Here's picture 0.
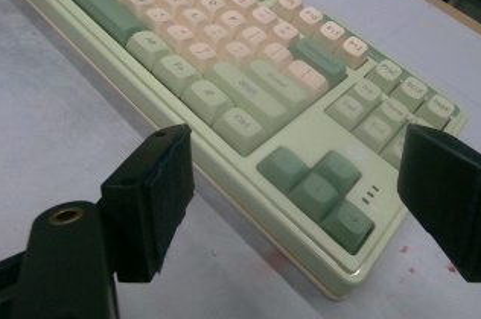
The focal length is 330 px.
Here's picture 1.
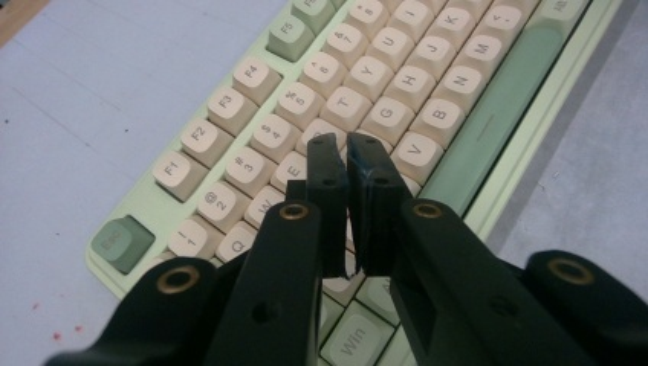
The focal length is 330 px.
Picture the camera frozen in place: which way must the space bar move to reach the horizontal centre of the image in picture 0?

right

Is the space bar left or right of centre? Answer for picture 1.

right

